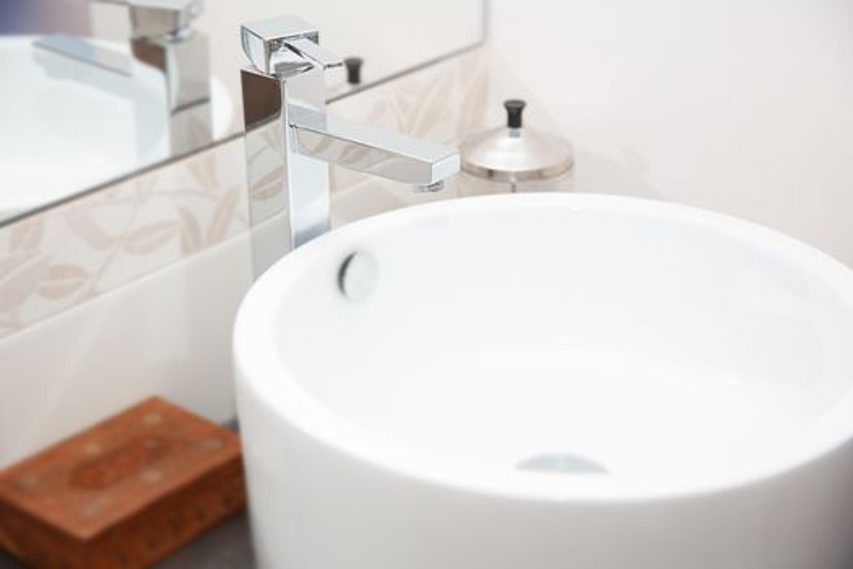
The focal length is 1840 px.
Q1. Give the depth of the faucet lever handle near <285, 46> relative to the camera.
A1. About 121.0cm.

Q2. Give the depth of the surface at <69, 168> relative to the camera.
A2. About 132.7cm.

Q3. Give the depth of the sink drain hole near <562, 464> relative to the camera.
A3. About 128.5cm.

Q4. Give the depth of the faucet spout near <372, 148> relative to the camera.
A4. About 122.3cm.

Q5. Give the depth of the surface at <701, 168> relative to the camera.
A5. About 150.4cm.

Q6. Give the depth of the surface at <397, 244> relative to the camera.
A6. About 132.3cm.

